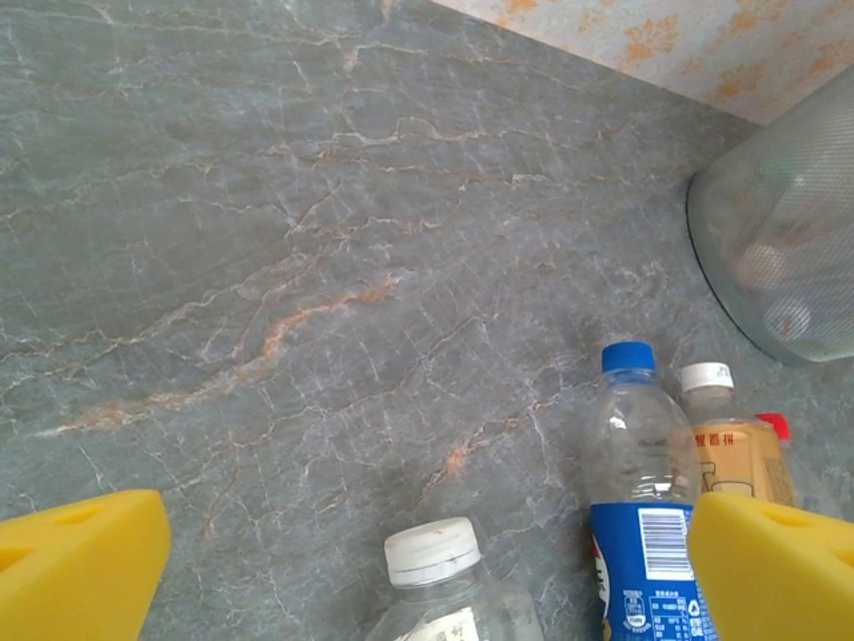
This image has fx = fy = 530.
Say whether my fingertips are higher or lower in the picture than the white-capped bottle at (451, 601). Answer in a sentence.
The fingertips are higher in the picture.
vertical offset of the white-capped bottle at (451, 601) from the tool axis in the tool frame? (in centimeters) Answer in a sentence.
The gripper's vertical error to the white-capped bottle at (451, 601), expressed in its own frame, is 12.1 cm down.
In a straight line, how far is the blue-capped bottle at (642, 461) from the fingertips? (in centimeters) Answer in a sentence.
The blue-capped bottle at (642, 461) is located 22.3 cm from the end effector's fingertips.
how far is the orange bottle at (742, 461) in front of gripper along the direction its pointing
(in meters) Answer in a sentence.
Along the tool axis, the orange bottle at (742, 461) sits beyond the tool tip by 0.169 m.
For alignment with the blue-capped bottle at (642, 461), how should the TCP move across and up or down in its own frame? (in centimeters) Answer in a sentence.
The alignment correction needed for the blue-capped bottle at (642, 461) in the gripper's own frame is 11.5 cm right and 11.6 cm down.
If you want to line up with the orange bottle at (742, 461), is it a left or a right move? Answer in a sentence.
To reach the orange bottle at (742, 461), the hand has to go right.
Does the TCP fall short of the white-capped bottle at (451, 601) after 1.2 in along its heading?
yes
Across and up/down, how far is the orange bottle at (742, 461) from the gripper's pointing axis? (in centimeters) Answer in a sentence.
The sideways and vertical offset from the gripper's axis to the orange bottle at (742, 461) is 18.2 cm right and 13.1 cm down.
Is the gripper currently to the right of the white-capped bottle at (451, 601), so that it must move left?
no
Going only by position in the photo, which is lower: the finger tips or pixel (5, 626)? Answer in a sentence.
In the photo, pixel (5, 626) appears lower than the finger tips.
